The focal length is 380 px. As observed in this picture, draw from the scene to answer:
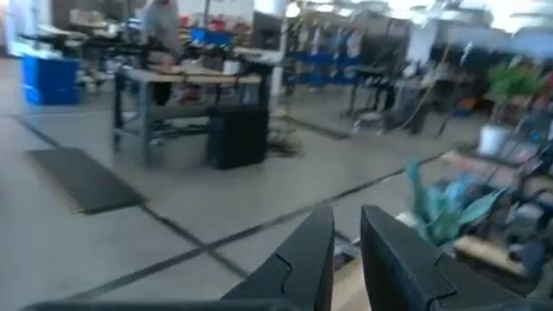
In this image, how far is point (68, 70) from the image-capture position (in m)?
4.983

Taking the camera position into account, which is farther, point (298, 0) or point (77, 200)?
point (298, 0)

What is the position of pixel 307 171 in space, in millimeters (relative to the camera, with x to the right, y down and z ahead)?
(317, 161, 3851)

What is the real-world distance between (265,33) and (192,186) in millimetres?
2976

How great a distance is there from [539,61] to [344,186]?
3135mm

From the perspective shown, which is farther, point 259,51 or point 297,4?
point 297,4

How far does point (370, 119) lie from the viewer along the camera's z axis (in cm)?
554.1

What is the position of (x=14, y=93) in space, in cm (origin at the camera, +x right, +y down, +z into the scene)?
(-356.9, -84.9, 560.1)

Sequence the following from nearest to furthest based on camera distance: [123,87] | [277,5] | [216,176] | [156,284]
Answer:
[156,284]
[216,176]
[123,87]
[277,5]

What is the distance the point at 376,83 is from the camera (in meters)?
5.468

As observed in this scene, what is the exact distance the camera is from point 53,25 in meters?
5.392

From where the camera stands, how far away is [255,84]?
13.396 ft

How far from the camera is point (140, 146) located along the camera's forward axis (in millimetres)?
4024

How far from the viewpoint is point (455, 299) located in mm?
55

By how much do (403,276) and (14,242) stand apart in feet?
9.036

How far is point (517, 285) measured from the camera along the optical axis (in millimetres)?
690

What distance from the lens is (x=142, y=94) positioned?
133.33 inches

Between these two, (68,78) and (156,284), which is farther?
(68,78)

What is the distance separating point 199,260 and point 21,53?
4.139 meters

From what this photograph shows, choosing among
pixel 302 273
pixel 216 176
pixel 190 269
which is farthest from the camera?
pixel 216 176

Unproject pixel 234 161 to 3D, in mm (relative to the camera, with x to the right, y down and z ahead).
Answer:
(-396, 62, 3734)

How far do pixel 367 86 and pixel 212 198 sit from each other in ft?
10.936

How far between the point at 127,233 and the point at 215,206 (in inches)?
26.15
